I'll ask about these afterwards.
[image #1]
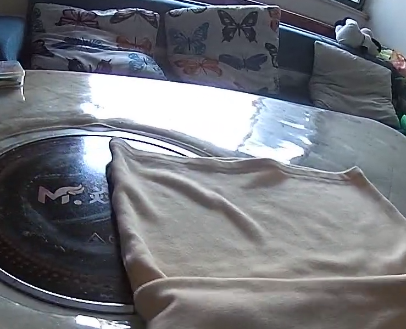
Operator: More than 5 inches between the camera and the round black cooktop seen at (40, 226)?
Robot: yes
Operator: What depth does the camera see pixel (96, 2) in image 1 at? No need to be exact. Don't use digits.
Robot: seventy-five inches
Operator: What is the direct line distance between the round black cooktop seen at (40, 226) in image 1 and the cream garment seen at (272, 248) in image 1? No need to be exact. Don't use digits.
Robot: seven inches
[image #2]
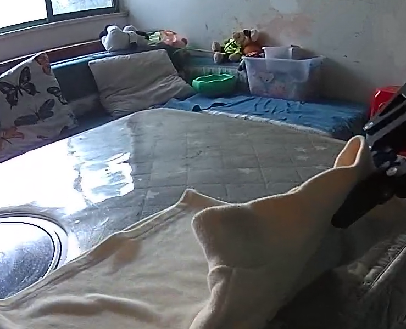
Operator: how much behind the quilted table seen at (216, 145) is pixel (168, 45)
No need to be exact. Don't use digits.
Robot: eighty-eight inches
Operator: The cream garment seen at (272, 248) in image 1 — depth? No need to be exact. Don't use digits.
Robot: twelve inches
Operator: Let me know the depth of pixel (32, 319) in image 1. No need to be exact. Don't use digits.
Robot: eight inches
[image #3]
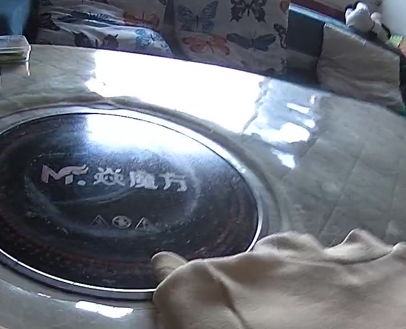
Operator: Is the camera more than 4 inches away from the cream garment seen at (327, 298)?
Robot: yes
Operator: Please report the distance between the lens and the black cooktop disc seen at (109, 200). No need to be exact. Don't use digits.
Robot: eleven inches
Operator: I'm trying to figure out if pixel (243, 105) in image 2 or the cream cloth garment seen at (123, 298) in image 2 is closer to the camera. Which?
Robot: the cream cloth garment seen at (123, 298) in image 2
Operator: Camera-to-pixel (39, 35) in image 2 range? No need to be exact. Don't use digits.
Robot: one hundred sixteen inches
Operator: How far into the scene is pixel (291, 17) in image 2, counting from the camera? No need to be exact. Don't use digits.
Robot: ninety-seven inches
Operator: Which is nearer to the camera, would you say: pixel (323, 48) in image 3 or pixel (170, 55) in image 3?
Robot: pixel (170, 55) in image 3
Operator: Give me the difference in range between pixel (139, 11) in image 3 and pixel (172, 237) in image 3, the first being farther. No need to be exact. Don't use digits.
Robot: sixty-three inches
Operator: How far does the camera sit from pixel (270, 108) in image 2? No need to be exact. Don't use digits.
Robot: eighty-seven inches
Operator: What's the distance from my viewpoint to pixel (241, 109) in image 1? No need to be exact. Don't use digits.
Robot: twenty-four inches
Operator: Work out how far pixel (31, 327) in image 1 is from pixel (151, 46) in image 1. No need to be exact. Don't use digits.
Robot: seventy-five inches
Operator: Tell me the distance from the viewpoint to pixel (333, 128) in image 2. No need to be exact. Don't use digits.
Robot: seventy-three inches
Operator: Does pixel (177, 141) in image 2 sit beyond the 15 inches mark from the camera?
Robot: yes
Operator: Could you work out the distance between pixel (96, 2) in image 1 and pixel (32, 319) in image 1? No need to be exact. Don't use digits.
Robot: seventy-eight inches
